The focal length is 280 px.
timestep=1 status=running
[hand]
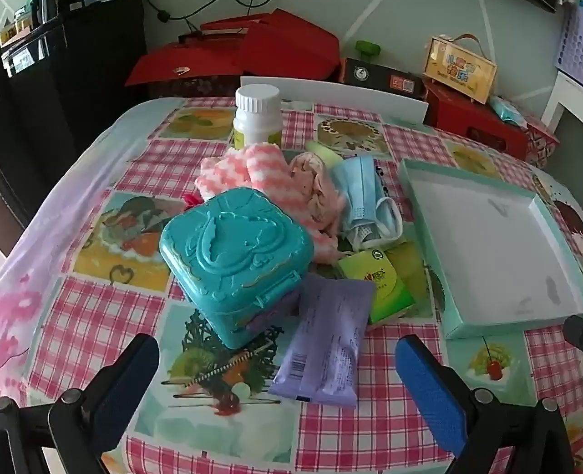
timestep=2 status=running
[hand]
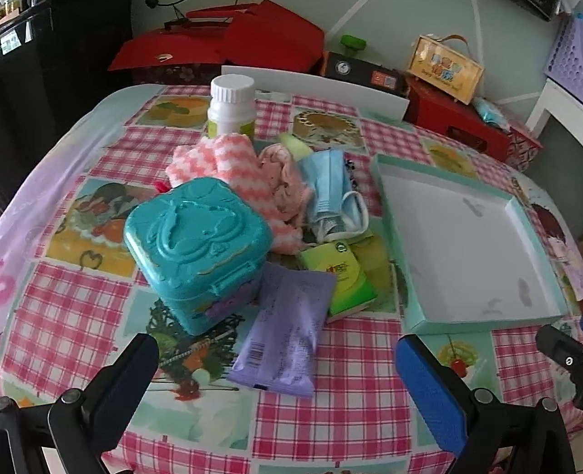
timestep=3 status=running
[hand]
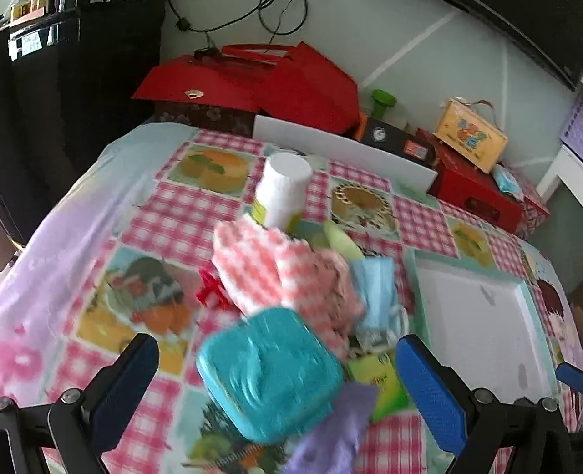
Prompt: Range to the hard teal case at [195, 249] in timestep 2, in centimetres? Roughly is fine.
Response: The camera is 15 centimetres from the hard teal case at [195, 249] in timestep 2.

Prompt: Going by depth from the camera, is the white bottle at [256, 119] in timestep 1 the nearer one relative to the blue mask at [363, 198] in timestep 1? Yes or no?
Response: No

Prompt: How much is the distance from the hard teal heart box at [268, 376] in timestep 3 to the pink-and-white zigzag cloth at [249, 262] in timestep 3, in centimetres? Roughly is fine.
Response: Somewhere around 12 centimetres.

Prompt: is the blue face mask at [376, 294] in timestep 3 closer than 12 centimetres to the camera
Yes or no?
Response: No

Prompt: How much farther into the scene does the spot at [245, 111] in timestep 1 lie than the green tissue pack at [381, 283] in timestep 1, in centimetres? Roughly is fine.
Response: Just about 7 centimetres.

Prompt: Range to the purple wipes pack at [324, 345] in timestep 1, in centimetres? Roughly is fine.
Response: Close to 19 centimetres.

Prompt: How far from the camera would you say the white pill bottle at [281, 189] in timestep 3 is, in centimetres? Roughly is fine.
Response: 29 centimetres.

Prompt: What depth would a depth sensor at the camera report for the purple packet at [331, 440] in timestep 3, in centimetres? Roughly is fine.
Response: 19 centimetres or so.

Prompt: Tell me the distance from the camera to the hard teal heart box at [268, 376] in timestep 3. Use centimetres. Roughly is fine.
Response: It's roughly 15 centimetres from the lens.

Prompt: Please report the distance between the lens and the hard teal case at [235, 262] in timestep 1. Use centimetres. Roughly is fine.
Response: The camera is 15 centimetres from the hard teal case at [235, 262] in timestep 1.

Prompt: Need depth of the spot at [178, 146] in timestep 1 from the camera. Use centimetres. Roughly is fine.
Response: Estimated at 37 centimetres.

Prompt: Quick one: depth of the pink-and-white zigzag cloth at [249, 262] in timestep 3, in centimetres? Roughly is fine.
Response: Depth: 26 centimetres.

